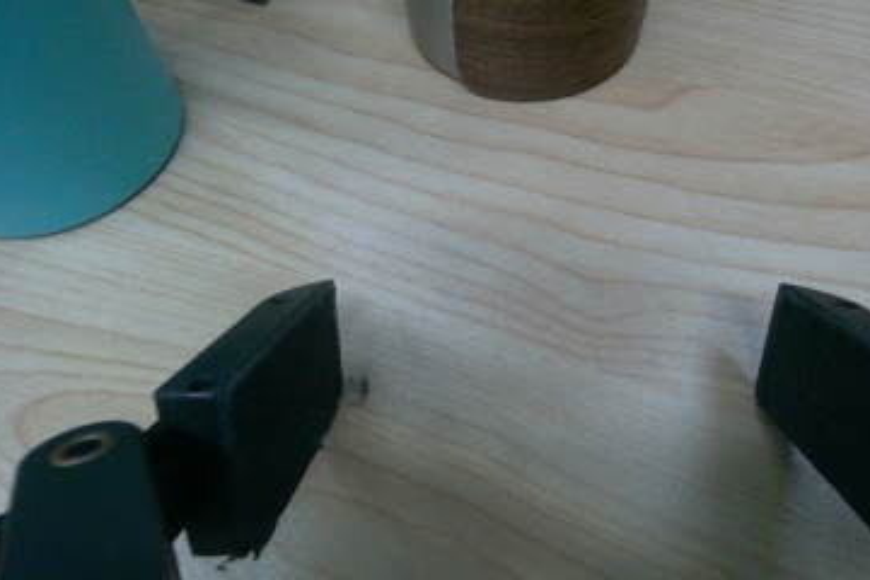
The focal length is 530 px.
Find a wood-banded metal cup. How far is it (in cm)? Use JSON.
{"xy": [535, 42], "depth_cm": 12.2}
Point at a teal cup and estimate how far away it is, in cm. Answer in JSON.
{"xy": [59, 109], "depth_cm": 10.4}
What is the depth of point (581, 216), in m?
0.122
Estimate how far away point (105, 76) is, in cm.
10.9
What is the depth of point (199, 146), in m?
0.133
